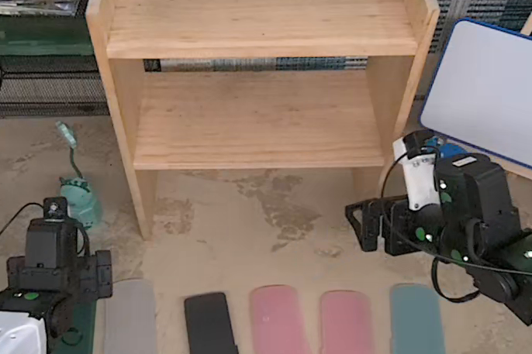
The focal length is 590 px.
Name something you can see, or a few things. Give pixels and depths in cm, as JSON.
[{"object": "black wire rack green top", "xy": [22, 67], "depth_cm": 117.1}, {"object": "wooden shelf unit", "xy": [205, 61], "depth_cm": 118.5}, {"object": "blue framed whiteboard", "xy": [486, 73], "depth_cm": 96.9}]
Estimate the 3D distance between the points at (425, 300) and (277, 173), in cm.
35.4
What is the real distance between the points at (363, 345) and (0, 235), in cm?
56.5
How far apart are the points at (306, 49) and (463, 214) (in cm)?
25.9
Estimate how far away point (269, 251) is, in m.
1.03
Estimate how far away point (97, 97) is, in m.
0.75
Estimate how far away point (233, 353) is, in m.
0.89
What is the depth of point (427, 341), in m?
0.91
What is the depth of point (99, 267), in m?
0.84
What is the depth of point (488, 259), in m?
0.57
